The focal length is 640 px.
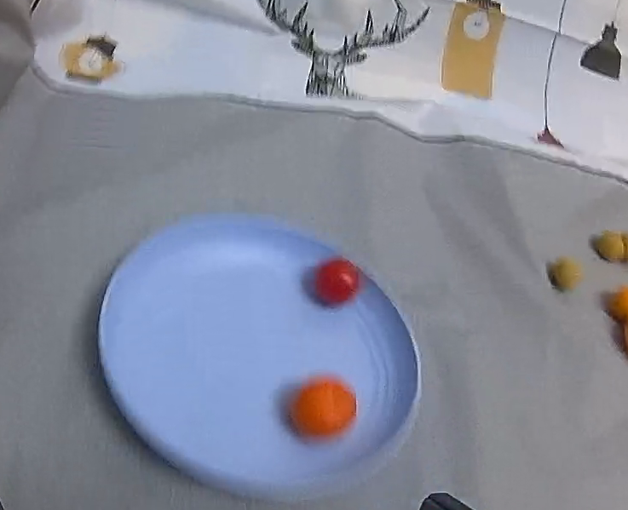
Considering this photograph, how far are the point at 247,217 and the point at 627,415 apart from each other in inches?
12.76

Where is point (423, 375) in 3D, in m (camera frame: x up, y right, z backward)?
(-0.077, 0.074, -0.413)

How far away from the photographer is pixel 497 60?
2.183 feet

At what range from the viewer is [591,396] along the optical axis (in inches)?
17.44

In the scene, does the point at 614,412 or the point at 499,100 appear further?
the point at 499,100

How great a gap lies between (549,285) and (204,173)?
29.4cm

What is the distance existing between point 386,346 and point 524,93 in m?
0.413

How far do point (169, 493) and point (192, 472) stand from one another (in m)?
0.017

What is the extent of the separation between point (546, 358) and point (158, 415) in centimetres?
29.1

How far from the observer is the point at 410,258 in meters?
0.484

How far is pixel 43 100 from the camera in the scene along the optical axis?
49.2cm

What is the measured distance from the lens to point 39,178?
43.3 cm

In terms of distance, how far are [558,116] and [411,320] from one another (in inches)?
14.84

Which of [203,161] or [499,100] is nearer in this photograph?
[203,161]

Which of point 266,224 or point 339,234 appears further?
point 339,234

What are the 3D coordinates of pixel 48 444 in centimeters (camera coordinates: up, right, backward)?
(-9.8, -13.8, -30.1)

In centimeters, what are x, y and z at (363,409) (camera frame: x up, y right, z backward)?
(-9.1, 3.1, -37.2)

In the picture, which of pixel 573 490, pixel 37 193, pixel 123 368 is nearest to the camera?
pixel 123 368

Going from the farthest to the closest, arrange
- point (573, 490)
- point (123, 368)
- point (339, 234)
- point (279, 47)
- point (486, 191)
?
point (279, 47) → point (486, 191) → point (339, 234) → point (573, 490) → point (123, 368)

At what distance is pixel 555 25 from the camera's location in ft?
2.124

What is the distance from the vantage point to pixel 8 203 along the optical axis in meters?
0.408

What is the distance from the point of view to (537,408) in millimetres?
420

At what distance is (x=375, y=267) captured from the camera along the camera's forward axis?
1.532 feet
